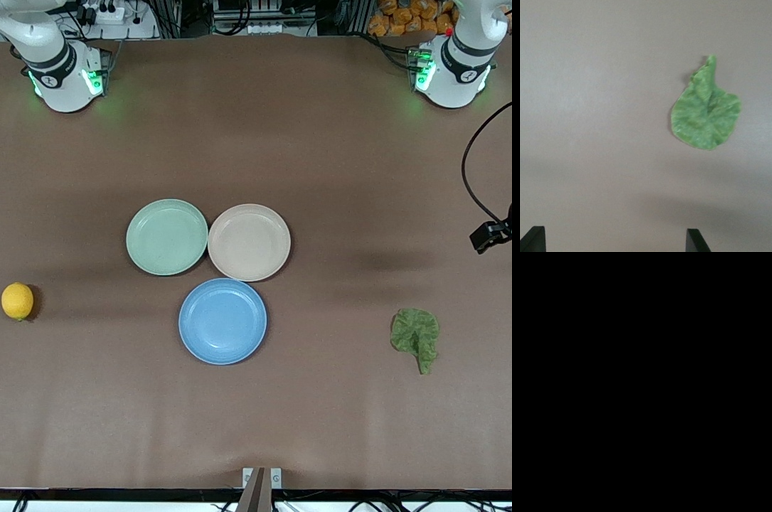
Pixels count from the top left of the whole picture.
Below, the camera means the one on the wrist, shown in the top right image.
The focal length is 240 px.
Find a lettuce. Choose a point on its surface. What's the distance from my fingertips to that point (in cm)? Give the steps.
Where the fingertips would meet: at (616, 240), depth: about 16.4 cm
Lettuce: at (706, 110), depth: about 38.7 cm
Ahead = object depth - fingertip depth = 38.7 - 16.4 = 22.3 cm
Right of the fingertips: about 13.3 cm
Down from the fingertips: about -12.6 cm
Straight-line distance = sqrt(ahead^2 + right^2 + down^2) = sqrt(22.3^2 + 13.3^2 + (-12.6)^2) = 28.9 cm
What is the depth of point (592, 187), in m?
0.42
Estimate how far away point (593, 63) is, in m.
0.40
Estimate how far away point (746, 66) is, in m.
0.39
